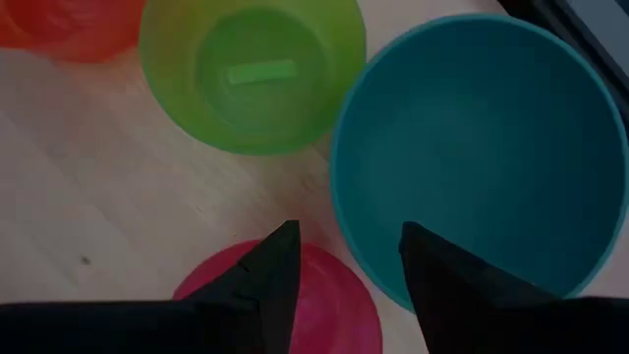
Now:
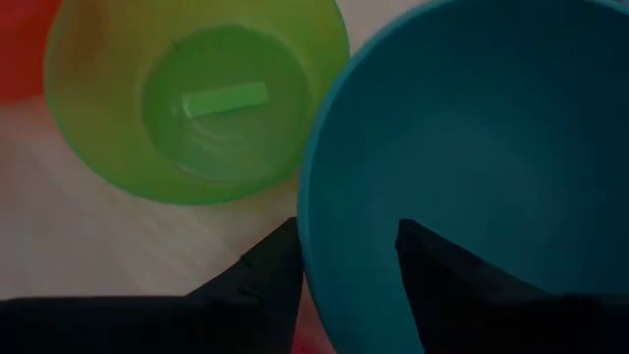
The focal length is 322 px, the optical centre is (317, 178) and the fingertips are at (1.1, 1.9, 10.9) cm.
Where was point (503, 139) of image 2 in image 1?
[473, 118]
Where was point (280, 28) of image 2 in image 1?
[308, 15]
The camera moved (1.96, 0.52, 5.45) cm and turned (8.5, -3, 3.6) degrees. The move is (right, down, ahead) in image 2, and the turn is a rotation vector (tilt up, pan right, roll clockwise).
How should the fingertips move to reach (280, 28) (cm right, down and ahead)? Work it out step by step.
In image 1: (308, 15)
Lens distortion: small
With the camera's turn undone = (308, 15) rotated by (-8.5, 3, -3.6) degrees = (317, 72)
Parallax in y = 72 - 28 = 44 px
Pixels from centre = 72 - 178 = -106 px
Depth = (focal length × move down - pixels from centre × move ahead) / parallax = (322 × 0.52 - (-106) × 5.45) / 44 = (167.44 - (-577.7)) / 44 = 745.14 / 44 = 16.9 cm
Right of the camera = (x - centre x) × depth / focal length = (280 - 317) × 16.9 / 322 = -1.9 cm
Down from the camera = (y - centre y) × depth / focal length = (28 - 178) × 16.9 / 322 = -7.9 cm
Offset = (right, down, depth) - fingertips = (-1.9, -7.9, 16.9) - (1.1, 1.9, 10.9) = (-3.0, -9.8, 6.0) cm
Between the fingers? no
